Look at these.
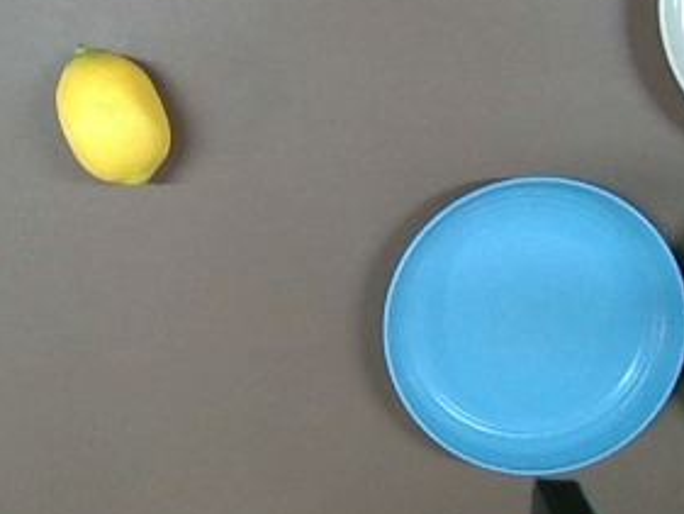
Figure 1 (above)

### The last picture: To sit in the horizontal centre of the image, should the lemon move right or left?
right

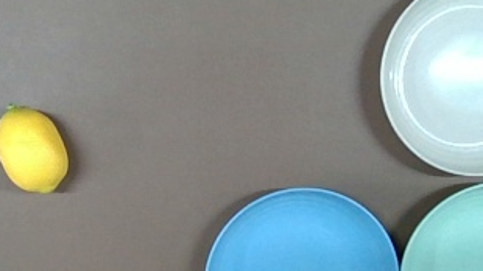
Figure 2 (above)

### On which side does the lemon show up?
left

